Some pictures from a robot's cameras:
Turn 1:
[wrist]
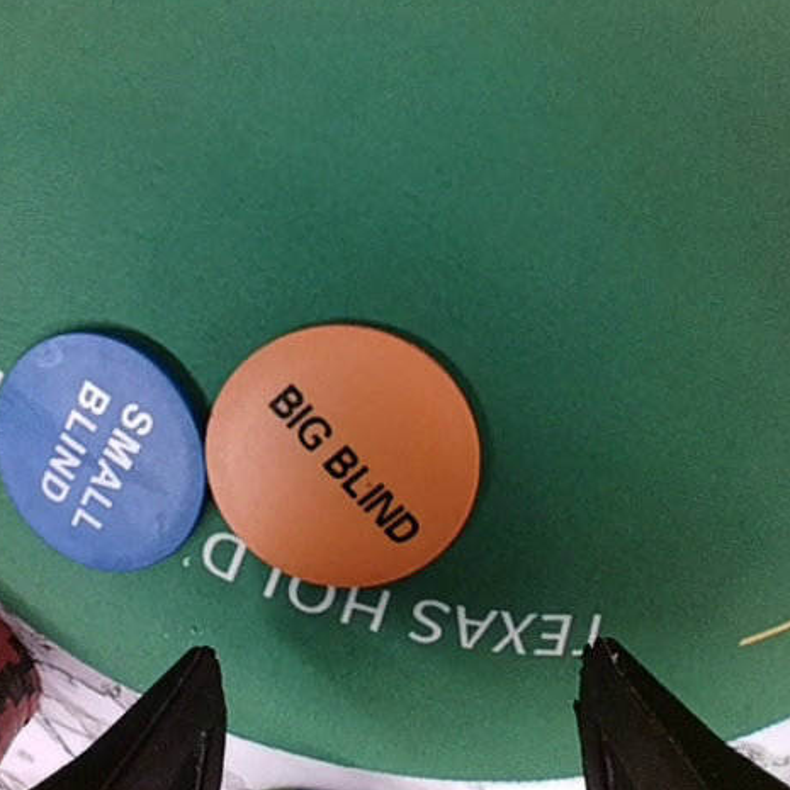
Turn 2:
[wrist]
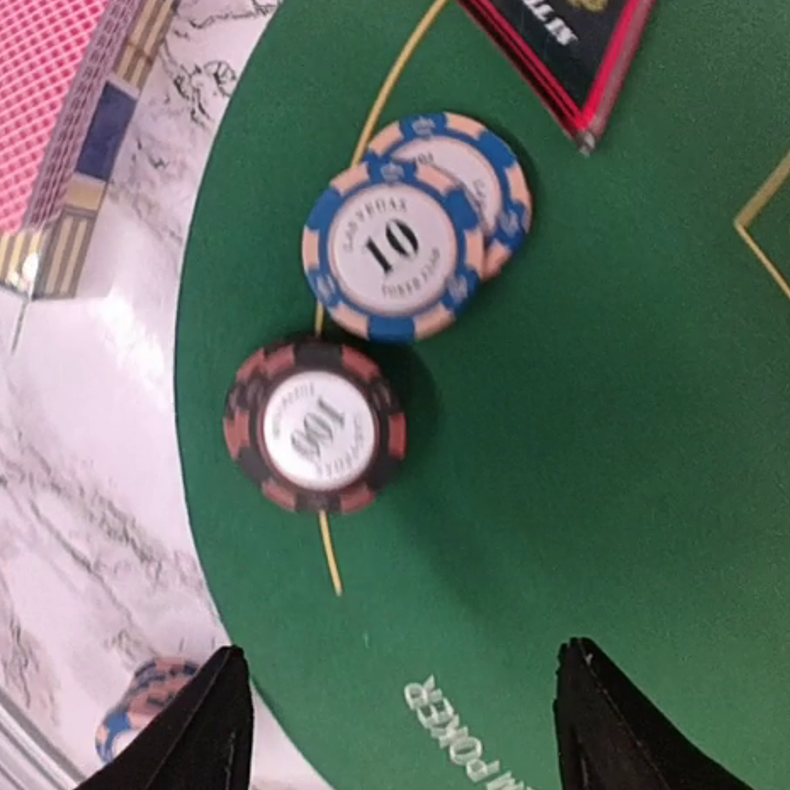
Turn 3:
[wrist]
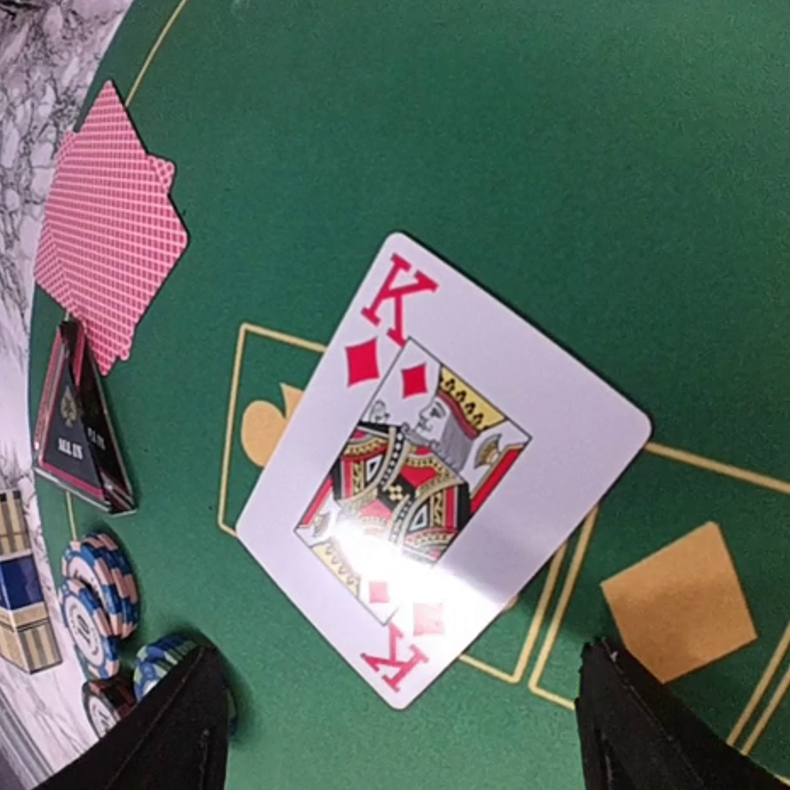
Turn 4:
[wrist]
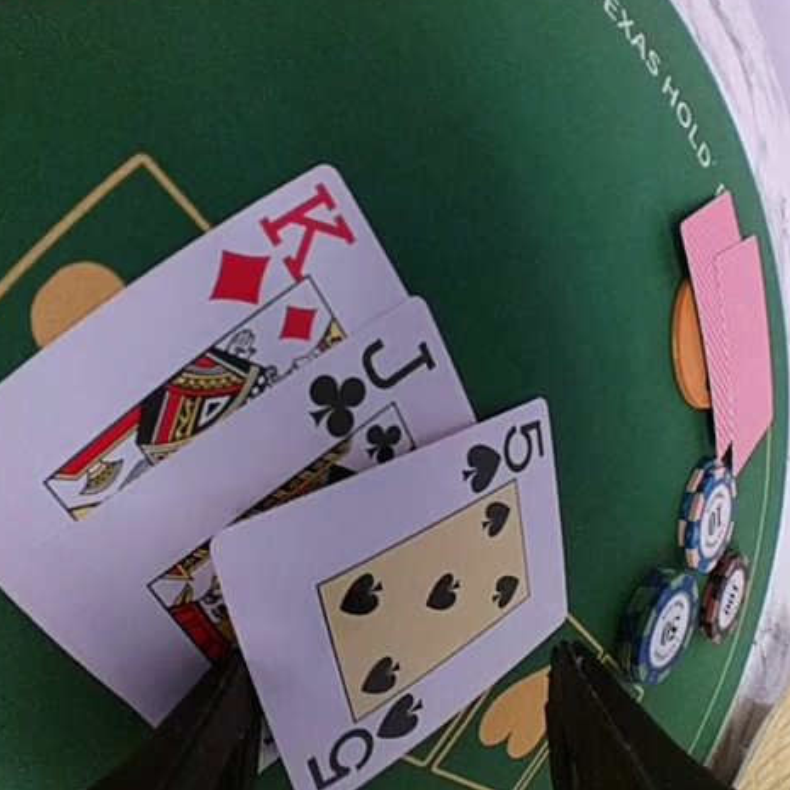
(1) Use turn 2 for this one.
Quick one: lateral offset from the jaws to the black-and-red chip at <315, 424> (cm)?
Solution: Left: 2.0cm.
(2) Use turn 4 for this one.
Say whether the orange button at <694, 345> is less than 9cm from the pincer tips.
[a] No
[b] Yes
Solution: [a] No
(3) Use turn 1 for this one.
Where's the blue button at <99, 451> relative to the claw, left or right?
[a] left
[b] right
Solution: [a] left
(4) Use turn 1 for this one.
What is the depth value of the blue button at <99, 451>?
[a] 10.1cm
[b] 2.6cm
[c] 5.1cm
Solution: [a] 10.1cm
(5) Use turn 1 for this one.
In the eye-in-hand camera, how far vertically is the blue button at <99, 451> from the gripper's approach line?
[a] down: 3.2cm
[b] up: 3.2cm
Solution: [b] up: 3.2cm
